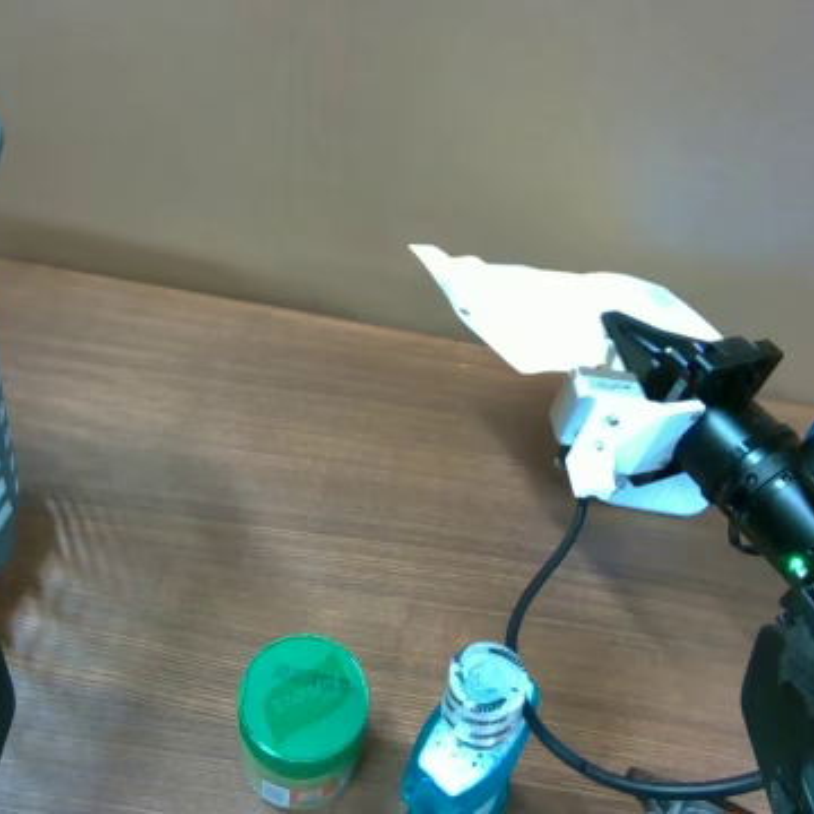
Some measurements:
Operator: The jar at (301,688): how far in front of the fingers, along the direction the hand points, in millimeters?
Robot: Roughly 197 mm.
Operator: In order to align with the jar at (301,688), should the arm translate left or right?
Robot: I'm going with left.
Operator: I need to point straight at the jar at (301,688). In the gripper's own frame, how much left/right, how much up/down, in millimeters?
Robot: Move the gripper 40 mm to the left and 215 mm down.
